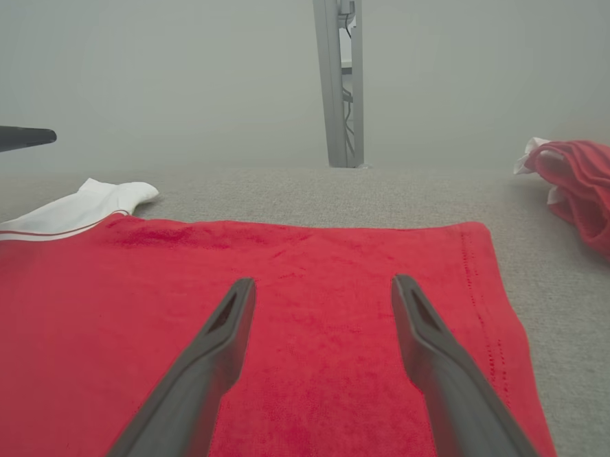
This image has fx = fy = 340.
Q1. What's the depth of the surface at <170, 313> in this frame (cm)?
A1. about 20.2 cm

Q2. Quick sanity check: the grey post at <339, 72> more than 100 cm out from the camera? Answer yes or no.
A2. no

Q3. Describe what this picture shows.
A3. Two dark gripper fingers reach over a red cloth spread on a grey surface, with more fabric at the sides and a metal post behind.

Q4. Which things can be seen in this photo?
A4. red and white cloth, gripper fingers, grey post, cables

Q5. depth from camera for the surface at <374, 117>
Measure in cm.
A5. about 58.2 cm

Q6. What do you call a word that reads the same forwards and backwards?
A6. a palindrome

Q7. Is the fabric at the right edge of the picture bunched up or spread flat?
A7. bunched up

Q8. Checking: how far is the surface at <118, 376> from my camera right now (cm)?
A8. about 17.1 cm

